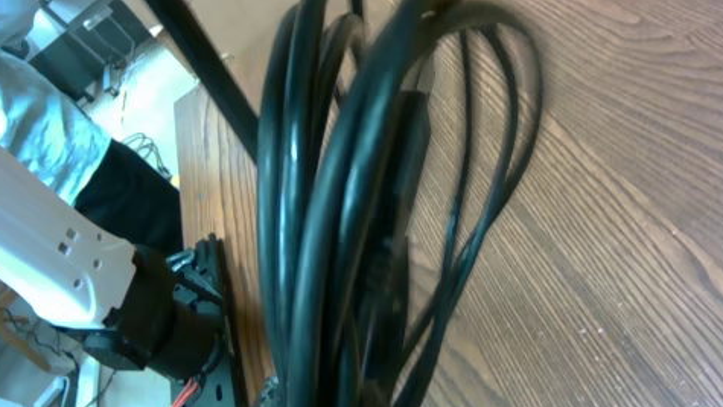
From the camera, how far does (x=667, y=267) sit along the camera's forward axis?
1.126 ft

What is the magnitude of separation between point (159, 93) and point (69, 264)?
3.202 m

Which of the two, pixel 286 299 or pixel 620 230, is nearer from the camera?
pixel 286 299

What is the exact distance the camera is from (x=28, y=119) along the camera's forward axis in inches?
32.33

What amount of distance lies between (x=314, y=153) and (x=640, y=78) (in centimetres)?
44.9

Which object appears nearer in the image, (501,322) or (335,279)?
(335,279)

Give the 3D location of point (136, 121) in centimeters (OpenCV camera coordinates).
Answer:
(-144.8, -52.8, 311.8)

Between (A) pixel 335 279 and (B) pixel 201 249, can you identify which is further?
(B) pixel 201 249

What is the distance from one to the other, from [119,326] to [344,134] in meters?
0.336

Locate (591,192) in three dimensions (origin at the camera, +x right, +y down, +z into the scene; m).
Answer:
(0.183, -0.008, 0.402)

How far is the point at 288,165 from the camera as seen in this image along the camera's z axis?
8.3 centimetres

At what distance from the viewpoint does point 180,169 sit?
73.4 centimetres

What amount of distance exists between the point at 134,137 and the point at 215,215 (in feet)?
8.825

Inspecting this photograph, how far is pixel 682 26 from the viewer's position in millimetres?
455

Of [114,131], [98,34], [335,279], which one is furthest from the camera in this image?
[98,34]

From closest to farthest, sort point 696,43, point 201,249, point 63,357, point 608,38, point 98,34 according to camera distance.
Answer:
point 696,43 → point 608,38 → point 201,249 → point 63,357 → point 98,34

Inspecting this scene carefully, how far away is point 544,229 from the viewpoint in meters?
0.403

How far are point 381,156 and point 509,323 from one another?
32.4 centimetres

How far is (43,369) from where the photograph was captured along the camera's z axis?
2.036 m

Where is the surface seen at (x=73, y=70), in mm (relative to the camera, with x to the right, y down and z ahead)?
(-2209, -1017, 3706)

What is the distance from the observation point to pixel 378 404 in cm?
7.9

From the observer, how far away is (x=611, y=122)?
1.416 feet

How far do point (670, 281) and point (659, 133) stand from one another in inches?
5.16
